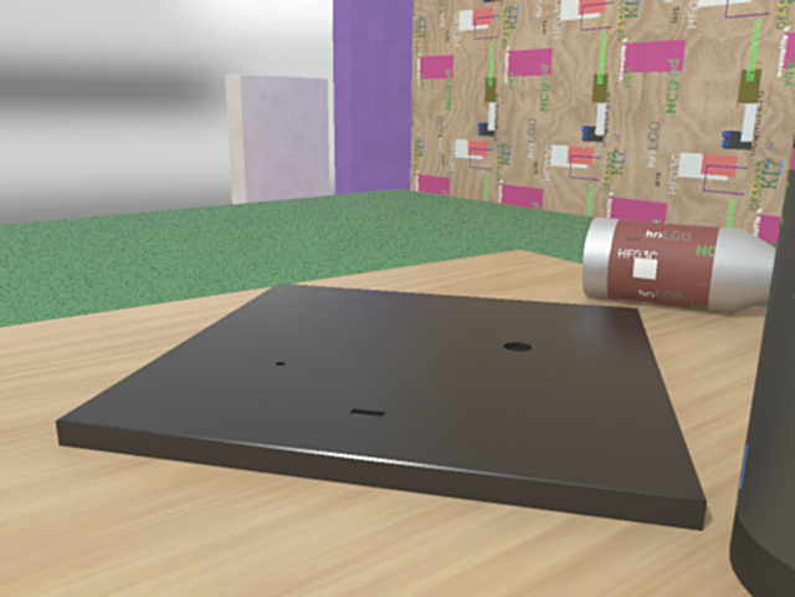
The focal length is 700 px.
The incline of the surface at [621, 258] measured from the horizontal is 76 degrees.
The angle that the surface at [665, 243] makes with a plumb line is 42 degrees.
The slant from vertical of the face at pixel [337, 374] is 90 degrees.
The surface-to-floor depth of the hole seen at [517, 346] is 0.4 cm.
